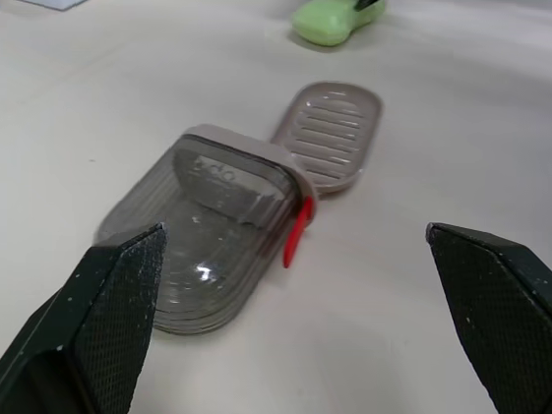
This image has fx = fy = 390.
> Find the depth of pixel (x=295, y=117).
From the viewpoint of this photo, pixel (x=295, y=117) is 25.4cm away.
> So how much further back is pixel (x=369, y=146) than pixel (x=207, y=381), then?
Pixel (x=369, y=146) is more remote from the camera than pixel (x=207, y=381) by 9.4cm.
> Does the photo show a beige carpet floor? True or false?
false
